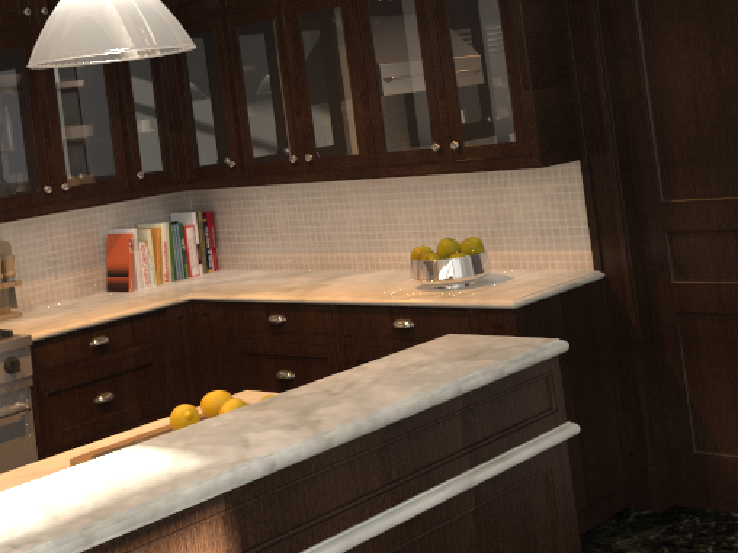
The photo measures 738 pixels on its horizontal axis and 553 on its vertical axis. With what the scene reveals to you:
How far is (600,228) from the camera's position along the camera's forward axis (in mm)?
5049

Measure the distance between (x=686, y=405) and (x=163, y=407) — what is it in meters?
2.13

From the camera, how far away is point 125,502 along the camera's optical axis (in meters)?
2.06

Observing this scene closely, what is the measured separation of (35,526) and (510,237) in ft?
11.6

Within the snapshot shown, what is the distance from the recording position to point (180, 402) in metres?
5.68

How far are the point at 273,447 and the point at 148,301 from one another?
342 cm

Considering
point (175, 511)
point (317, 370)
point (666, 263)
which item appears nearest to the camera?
point (175, 511)

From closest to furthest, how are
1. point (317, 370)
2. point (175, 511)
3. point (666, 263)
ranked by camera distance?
point (175, 511)
point (666, 263)
point (317, 370)

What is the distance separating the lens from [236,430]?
2440mm

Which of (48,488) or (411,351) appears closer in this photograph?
(48,488)

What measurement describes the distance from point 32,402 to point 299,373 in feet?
3.56

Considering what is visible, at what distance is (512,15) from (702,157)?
34.1 inches

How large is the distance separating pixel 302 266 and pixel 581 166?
1.60 meters

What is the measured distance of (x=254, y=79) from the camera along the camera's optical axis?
5669mm

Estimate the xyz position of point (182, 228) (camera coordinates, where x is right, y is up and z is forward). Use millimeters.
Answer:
(-906, 228, 6235)

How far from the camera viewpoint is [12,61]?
5337 millimetres

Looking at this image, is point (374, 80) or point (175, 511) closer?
point (175, 511)

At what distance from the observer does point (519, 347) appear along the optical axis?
291 cm

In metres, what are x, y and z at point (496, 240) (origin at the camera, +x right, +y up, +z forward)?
(0.52, 0.15, 5.37)

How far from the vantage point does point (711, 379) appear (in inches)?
197

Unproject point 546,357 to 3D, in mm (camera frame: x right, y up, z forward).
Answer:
(382, -170, 2894)

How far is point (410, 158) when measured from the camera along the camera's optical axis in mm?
5191

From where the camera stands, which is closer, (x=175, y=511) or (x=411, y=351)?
(x=175, y=511)
